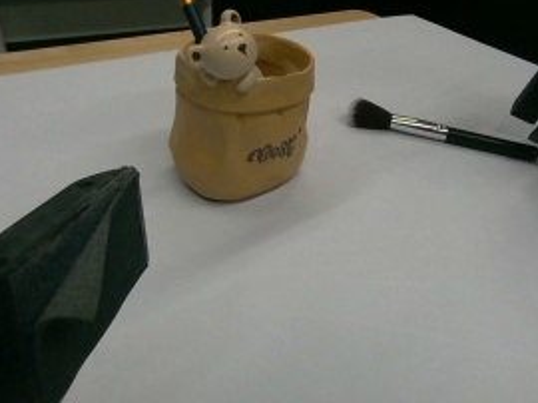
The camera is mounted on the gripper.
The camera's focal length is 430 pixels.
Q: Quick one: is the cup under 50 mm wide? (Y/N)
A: N.
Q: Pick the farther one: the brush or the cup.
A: The brush.
